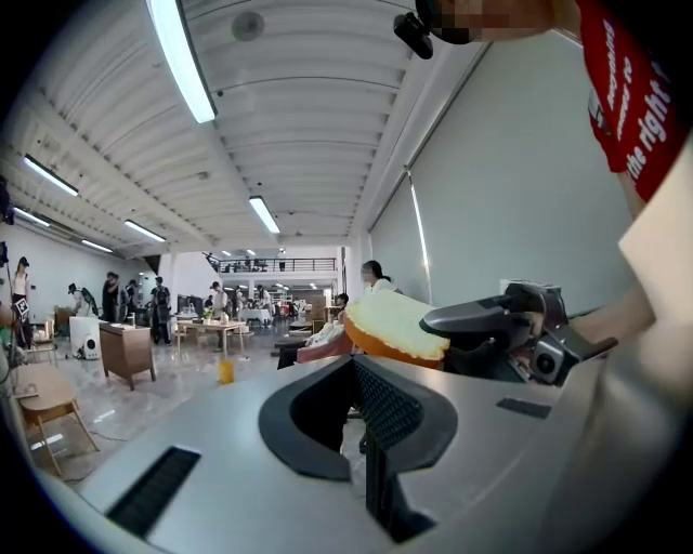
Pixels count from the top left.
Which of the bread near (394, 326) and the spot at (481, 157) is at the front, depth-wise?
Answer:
the bread near (394, 326)
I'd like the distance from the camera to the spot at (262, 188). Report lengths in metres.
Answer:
2.209 m
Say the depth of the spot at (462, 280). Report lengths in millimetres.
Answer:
1040 mm
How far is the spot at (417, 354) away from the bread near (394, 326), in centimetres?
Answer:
3.4 cm
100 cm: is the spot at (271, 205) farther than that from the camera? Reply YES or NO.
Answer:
YES
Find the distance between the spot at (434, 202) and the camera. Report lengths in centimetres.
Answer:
128.1 cm
